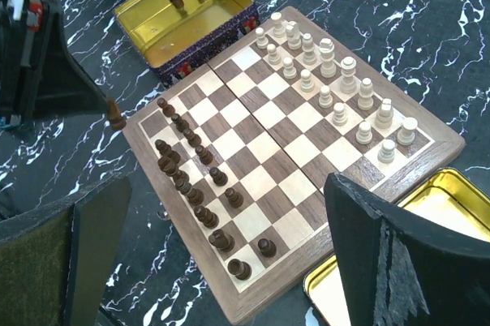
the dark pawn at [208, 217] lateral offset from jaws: 2.7 cm to the left
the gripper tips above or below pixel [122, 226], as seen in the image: above
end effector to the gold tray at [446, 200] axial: 8.5 cm
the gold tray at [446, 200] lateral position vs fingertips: 20.3 cm to the right
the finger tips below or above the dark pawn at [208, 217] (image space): above
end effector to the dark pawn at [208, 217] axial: 8.7 cm
